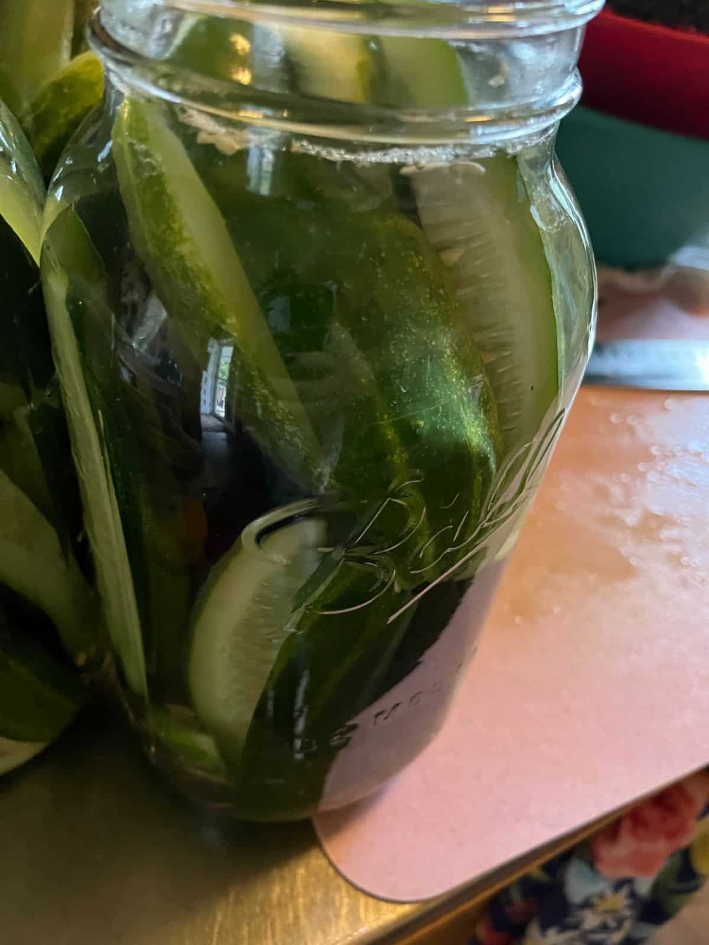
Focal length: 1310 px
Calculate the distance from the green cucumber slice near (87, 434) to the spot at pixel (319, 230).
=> A straight line from the green cucumber slice near (87, 434) to the spot at pixel (319, 230) would be 67 millimeters long.
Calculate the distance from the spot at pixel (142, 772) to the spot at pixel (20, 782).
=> A straight line from the spot at pixel (142, 772) to the spot at pixel (20, 782) would be 30 millimeters long.
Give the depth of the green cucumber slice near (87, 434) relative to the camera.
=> From where the picture was taken, the green cucumber slice near (87, 434) is about 263 millimeters away.
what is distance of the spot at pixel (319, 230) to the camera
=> The depth of the spot at pixel (319, 230) is 230 millimeters.
